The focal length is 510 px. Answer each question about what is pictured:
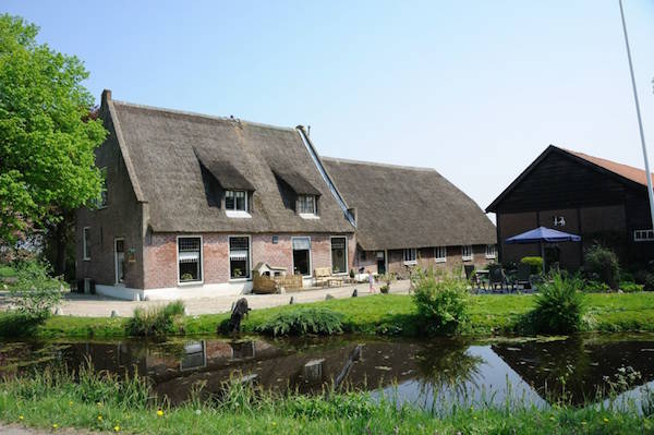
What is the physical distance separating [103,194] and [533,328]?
21323 mm

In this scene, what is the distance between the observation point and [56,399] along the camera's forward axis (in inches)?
280

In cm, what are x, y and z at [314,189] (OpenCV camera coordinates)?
(-69, -155, 2822)

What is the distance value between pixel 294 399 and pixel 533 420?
3.27 m

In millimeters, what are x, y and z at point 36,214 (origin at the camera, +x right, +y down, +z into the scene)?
(-13015, -147, 23062)

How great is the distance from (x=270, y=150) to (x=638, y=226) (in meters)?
18.9

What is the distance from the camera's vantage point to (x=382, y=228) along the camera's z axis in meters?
31.1

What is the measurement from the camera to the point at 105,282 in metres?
25.3

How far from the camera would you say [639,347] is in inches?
415

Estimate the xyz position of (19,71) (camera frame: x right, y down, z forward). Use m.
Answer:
(-11.90, -5.64, 19.89)

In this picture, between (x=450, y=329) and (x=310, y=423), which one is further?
(x=450, y=329)

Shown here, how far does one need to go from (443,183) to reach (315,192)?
16069 mm

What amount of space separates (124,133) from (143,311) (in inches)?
482

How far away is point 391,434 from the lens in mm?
5398

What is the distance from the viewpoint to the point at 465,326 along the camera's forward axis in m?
13.0

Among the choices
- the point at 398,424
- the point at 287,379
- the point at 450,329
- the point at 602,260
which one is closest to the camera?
the point at 398,424

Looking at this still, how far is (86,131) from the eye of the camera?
22734 millimetres

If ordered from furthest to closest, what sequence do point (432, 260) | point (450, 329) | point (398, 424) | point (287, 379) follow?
point (432, 260)
point (450, 329)
point (287, 379)
point (398, 424)

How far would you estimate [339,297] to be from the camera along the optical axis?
2112 cm

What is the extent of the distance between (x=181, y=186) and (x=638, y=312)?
18.7 metres

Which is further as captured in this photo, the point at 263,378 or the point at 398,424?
the point at 263,378

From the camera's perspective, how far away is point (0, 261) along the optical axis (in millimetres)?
27844

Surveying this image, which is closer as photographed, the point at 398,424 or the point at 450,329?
the point at 398,424
